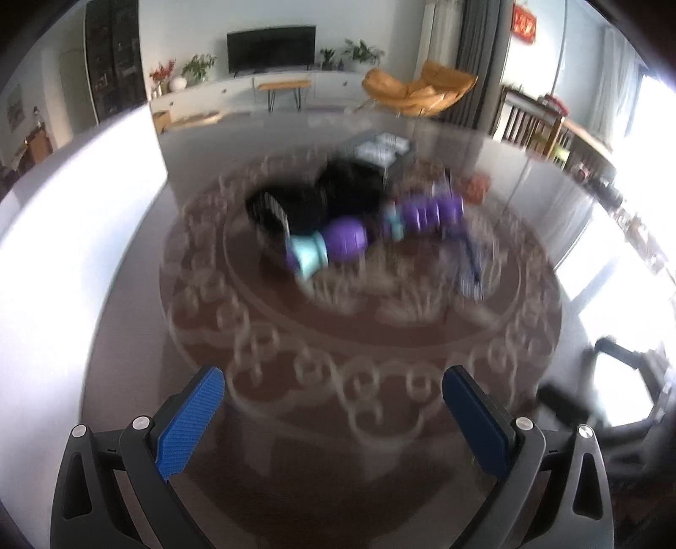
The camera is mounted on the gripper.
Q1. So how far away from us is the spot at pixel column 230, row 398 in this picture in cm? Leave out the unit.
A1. 11.7

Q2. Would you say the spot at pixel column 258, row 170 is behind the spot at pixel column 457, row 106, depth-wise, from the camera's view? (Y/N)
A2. N

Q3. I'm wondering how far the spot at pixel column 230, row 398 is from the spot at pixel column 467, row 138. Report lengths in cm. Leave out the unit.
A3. 55.4

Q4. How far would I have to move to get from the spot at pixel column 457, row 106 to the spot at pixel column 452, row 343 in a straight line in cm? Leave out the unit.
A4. 284.4

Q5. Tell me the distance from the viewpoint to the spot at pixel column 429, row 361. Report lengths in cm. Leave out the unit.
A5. 13.3

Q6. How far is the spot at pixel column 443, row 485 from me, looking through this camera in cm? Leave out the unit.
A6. 9.1

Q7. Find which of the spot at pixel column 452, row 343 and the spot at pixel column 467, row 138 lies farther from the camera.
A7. spot at pixel column 467, row 138

